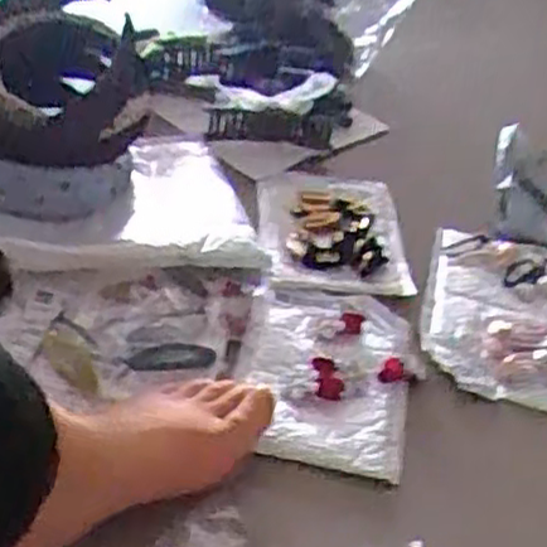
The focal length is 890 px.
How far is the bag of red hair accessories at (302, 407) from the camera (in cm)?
65.0
